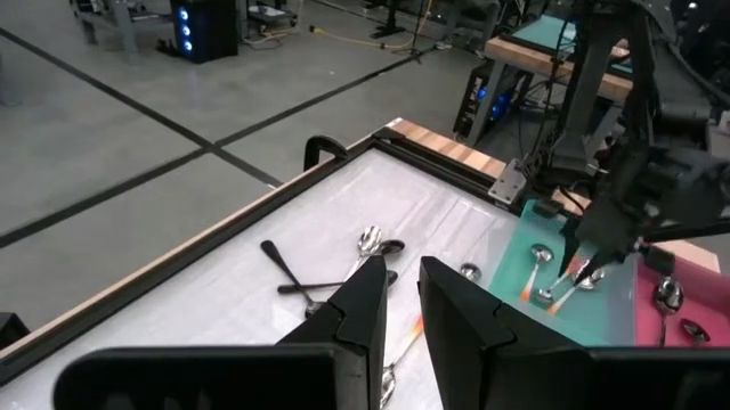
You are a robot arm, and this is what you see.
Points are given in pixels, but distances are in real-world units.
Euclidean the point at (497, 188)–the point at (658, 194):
36 centimetres
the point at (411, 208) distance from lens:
70 centimetres
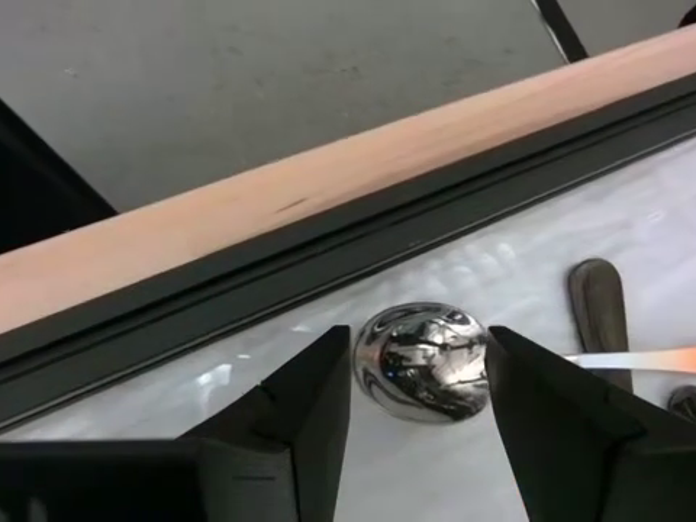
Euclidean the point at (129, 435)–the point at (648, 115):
20 centimetres
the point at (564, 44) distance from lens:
122 centimetres
